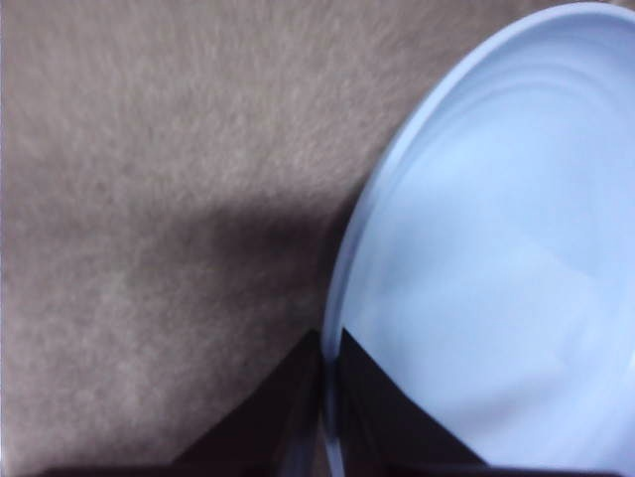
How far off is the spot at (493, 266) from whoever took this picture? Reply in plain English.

The depth at the spot at (493, 266) is 15.7 cm.

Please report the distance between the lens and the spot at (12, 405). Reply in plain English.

The spot at (12, 405) sits 11.2 cm from the camera.

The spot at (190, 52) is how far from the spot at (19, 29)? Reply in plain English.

A straight line from the spot at (19, 29) to the spot at (190, 52) would be 4.1 cm long.

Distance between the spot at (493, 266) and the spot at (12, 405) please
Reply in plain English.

Between the spot at (493, 266) and the spot at (12, 405), the distance is 14.8 cm.

